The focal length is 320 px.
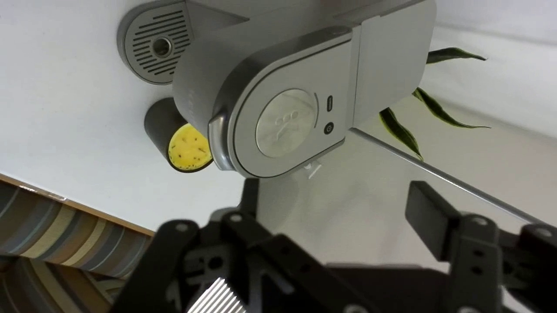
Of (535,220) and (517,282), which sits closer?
(517,282)

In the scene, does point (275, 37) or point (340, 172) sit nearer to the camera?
point (275, 37)

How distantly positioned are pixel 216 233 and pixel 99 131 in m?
0.445

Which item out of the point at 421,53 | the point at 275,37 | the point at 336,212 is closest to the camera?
the point at 275,37

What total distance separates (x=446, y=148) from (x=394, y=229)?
12.48 inches

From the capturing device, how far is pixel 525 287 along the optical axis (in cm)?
11.4

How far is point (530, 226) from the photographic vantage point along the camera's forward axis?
11.5 cm

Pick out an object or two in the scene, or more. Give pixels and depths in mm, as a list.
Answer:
- closed lid [287, 118]: 263 mm

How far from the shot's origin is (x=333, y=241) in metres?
1.070

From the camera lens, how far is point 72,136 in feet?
1.507

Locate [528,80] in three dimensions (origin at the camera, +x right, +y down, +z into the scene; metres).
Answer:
(0.608, -0.189, 0.776)

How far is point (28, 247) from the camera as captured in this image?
21.10 inches

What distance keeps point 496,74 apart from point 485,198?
40.4cm

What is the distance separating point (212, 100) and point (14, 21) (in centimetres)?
30.7

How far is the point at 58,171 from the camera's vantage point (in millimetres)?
470

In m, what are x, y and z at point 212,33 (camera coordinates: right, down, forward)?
(-0.056, -0.107, 0.273)

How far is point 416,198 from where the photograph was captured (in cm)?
15.5

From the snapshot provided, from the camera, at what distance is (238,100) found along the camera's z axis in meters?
0.223
